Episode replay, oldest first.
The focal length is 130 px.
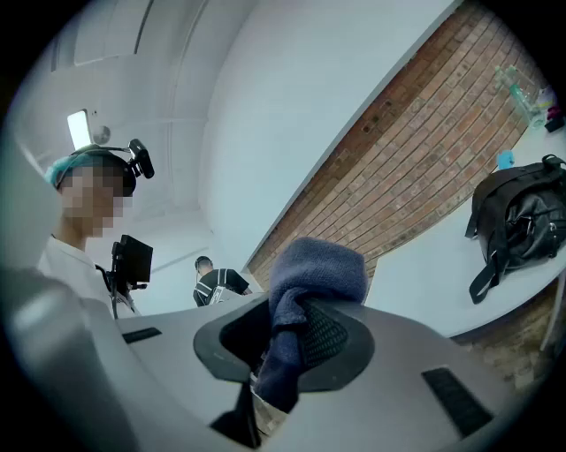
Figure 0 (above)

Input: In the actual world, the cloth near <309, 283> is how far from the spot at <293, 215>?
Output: 41.9 inches
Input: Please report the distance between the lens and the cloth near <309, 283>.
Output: 3.4 inches
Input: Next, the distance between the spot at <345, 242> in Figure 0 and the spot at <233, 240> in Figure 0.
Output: 57.7 inches
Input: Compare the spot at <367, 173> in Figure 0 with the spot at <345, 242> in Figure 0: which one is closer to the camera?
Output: the spot at <367, 173> in Figure 0
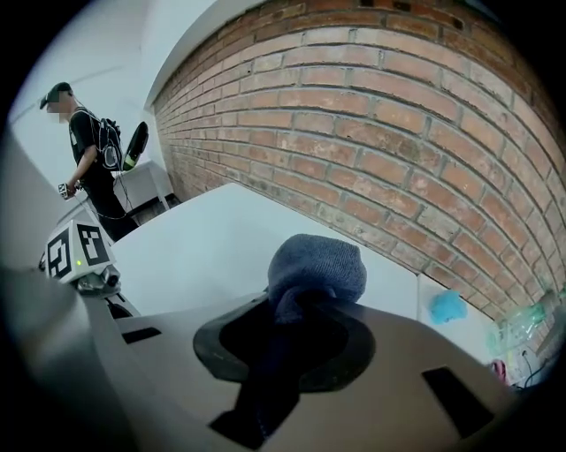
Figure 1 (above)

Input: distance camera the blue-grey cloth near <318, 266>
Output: 3.5 inches
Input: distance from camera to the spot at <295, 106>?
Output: 11.0 inches
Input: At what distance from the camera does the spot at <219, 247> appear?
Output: 12.6 inches
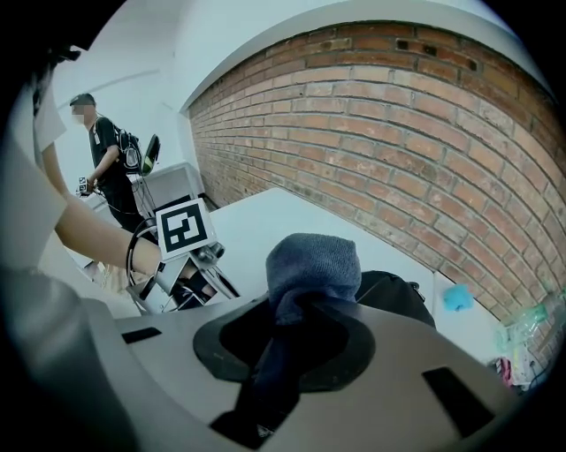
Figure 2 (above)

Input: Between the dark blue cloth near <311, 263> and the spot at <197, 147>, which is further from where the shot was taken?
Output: the spot at <197, 147>
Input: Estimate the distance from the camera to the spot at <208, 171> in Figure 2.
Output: 60.2 inches
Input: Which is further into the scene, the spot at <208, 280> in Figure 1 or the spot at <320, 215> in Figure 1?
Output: the spot at <320, 215> in Figure 1
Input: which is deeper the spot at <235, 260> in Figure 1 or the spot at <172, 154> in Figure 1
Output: the spot at <172, 154> in Figure 1
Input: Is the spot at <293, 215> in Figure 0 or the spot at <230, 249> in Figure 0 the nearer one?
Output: the spot at <293, 215> in Figure 0
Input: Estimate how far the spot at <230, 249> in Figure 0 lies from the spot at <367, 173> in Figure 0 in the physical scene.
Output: 79.7 inches
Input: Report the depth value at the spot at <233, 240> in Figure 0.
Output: 70.8 inches
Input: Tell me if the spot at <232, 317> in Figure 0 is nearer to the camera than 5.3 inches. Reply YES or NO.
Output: YES
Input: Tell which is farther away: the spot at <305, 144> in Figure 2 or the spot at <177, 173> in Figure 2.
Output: the spot at <177, 173> in Figure 2
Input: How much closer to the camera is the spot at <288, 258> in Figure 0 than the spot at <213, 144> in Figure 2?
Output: 40.2 inches
